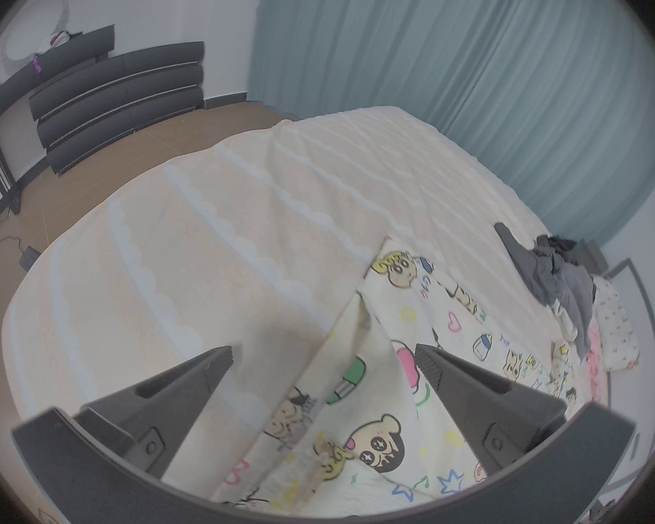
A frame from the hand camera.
Q: Am I right that pixel 413,92 is closer to the camera than pixel 237,109, or not? Reply YES or NO.
A: YES
Q: From where this photo was taken, how far away is pixel 370,310 (mm)? Reply in plain English.
A: Close to 154 mm.
Q: From where the camera sits, does pixel 490,273 lie nearer than pixel 223,223? Reply YES or NO.
A: NO
Q: How do pixel 321,106 and pixel 186,322 compare, which is closer to the camera? Reply in plain English.
A: Pixel 186,322 sits closer.
